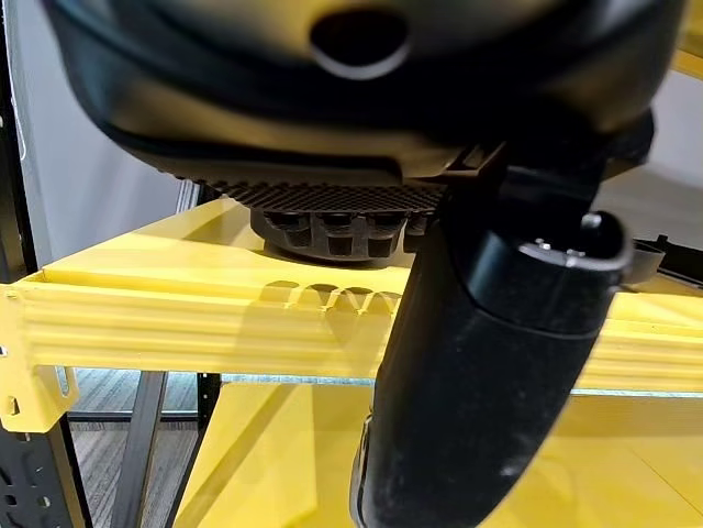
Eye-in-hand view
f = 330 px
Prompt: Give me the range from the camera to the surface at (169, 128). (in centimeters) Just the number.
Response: 5.0

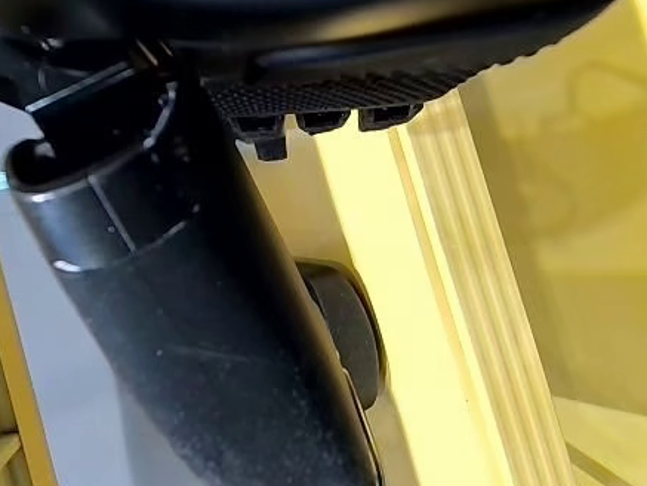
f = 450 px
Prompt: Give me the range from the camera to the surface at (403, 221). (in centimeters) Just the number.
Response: 29.5

